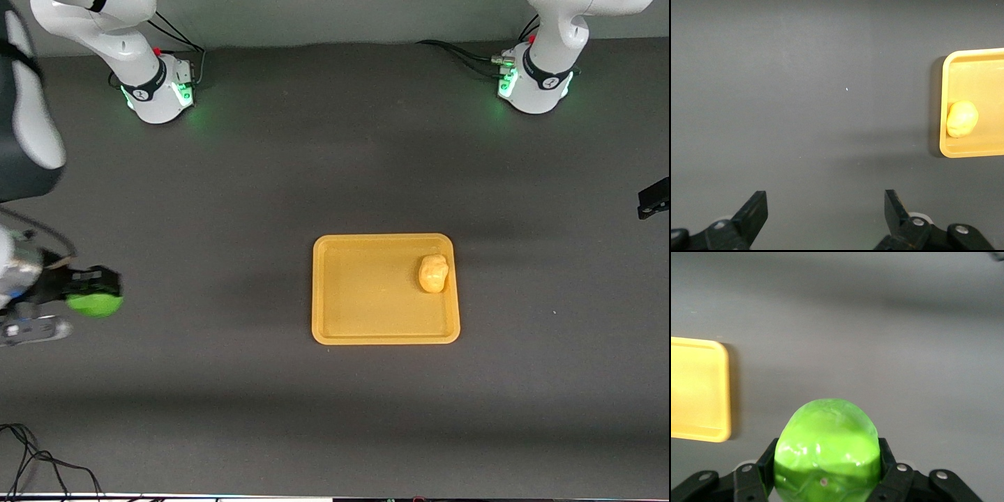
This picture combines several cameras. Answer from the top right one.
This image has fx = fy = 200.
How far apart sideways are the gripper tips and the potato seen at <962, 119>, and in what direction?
right by 30.0 cm
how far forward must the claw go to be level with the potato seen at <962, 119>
approx. 31.4 cm
